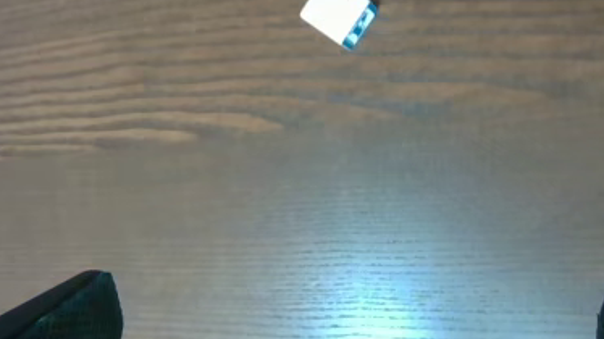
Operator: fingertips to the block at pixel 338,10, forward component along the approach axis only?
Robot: 8.7 in
